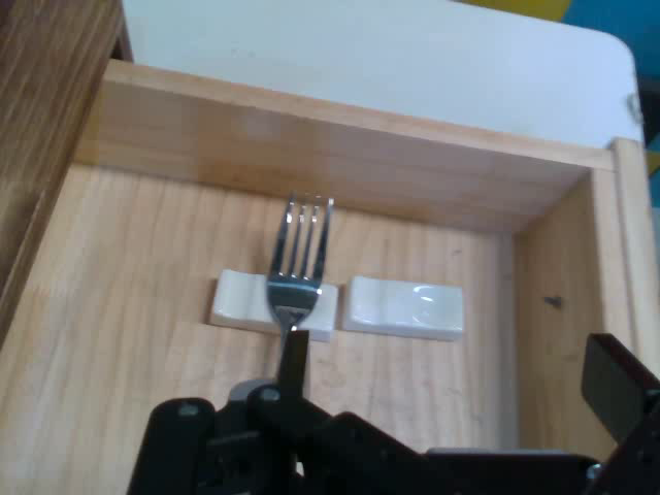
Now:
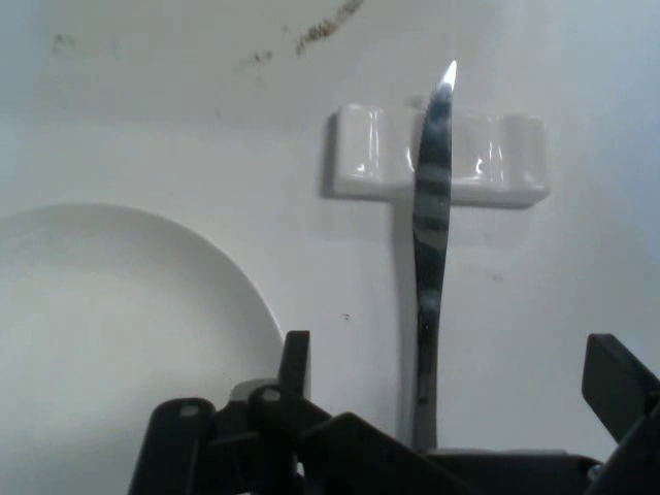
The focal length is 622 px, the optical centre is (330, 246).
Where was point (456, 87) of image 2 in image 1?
out of view
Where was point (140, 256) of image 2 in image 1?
out of view
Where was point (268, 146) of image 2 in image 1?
out of view
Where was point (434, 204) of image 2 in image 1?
out of view
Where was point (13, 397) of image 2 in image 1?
out of view
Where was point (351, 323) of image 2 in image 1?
out of view
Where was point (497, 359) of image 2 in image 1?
out of view
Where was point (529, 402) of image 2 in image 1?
out of view
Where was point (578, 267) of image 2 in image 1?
out of view
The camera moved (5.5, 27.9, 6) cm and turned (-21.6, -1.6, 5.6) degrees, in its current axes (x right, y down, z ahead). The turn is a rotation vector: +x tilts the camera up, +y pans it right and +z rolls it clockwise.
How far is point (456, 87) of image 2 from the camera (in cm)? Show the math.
Same point in image 1: out of view, so can't triangulate
Estimated depth ≈ 32.5 cm
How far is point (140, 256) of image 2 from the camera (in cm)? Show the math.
Same point in image 1: out of view, so can't triangulate
Estimated depth ≈ 28.7 cm
